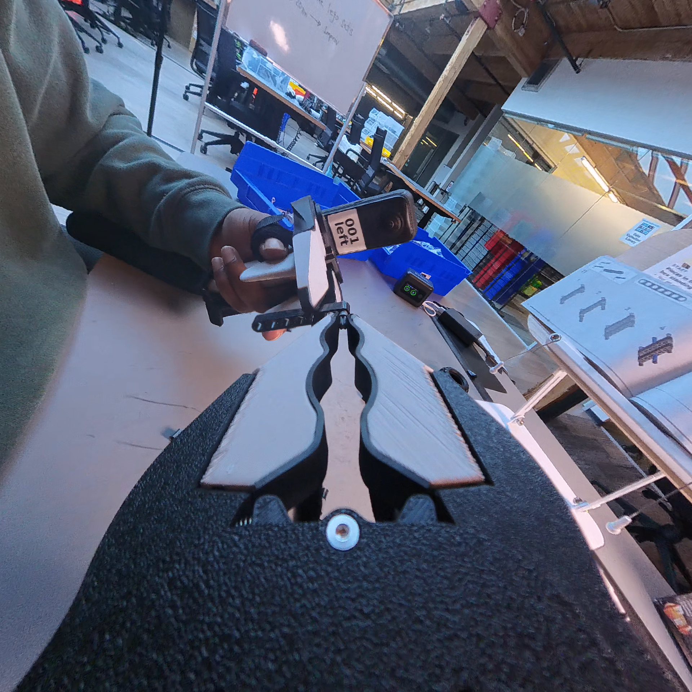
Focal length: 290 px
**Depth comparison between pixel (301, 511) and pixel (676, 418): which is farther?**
Pixel (676, 418) is the more distant one.

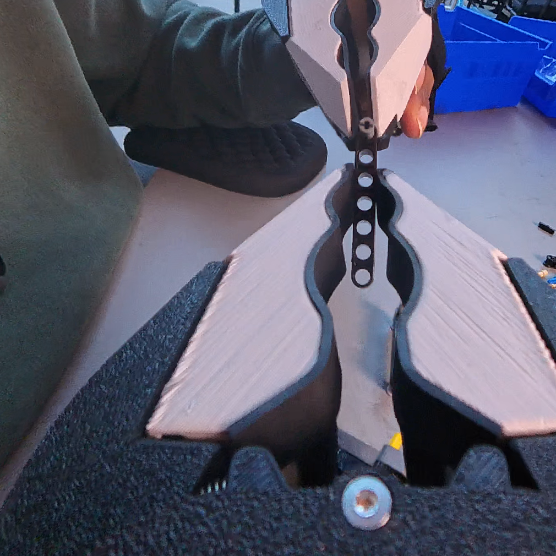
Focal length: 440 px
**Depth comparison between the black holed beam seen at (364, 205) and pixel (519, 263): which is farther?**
The black holed beam seen at (364, 205) is the more distant one.

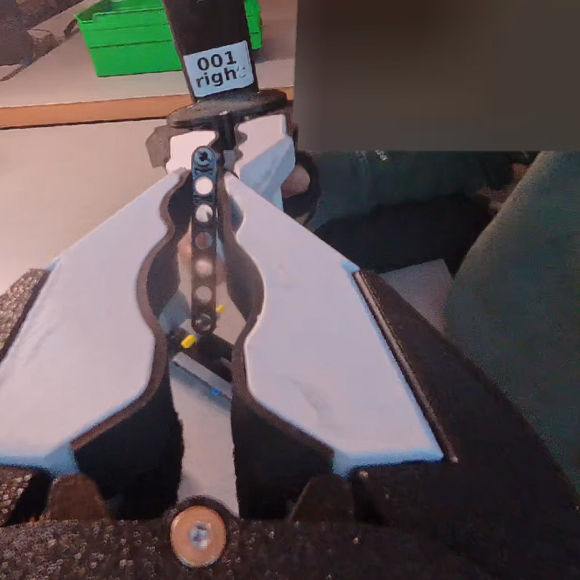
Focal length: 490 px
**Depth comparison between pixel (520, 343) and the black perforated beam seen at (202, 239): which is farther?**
Pixel (520, 343) is the more distant one.

